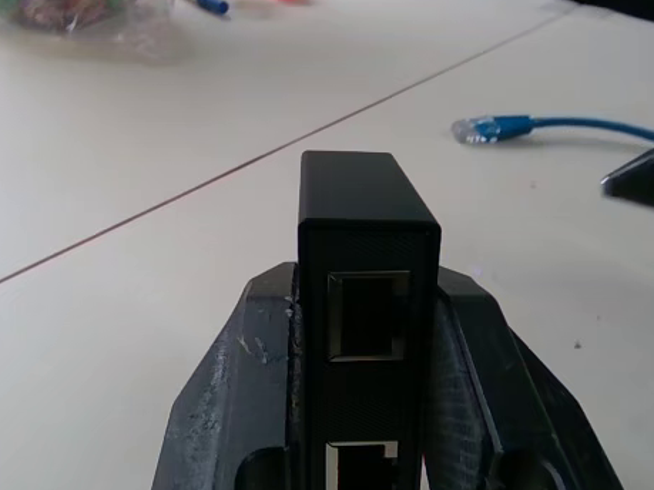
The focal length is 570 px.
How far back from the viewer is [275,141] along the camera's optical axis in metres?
0.277

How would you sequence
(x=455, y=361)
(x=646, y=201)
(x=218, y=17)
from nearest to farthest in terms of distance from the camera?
(x=455, y=361) → (x=646, y=201) → (x=218, y=17)

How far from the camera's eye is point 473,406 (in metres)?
0.062

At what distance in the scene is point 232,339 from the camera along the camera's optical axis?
7.0 centimetres

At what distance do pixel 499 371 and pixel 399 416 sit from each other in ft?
0.069

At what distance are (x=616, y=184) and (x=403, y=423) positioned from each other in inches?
5.00

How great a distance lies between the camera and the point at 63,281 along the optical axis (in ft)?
0.589

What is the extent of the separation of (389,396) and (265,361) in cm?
2.3

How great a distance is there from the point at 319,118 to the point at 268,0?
0.225m

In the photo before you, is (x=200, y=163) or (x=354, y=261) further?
(x=200, y=163)

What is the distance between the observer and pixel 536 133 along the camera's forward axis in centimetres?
31.9

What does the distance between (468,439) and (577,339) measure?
5.38 inches

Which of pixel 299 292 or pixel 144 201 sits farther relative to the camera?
pixel 144 201

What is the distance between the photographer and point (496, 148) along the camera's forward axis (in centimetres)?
29.8

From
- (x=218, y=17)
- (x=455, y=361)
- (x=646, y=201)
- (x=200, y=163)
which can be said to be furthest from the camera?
(x=218, y=17)

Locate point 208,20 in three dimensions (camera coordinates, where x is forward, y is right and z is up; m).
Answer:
(0.409, -0.088, 0.167)

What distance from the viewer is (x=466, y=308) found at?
0.075 metres

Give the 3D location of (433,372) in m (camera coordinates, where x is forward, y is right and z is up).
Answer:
(0.078, 0.015, -0.017)

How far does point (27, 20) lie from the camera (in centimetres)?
34.7

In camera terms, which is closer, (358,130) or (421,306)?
(421,306)

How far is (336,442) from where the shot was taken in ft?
0.272

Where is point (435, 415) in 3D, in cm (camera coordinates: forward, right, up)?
(7.7, 1.5, -2.3)

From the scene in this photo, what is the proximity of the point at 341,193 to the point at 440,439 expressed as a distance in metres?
0.037
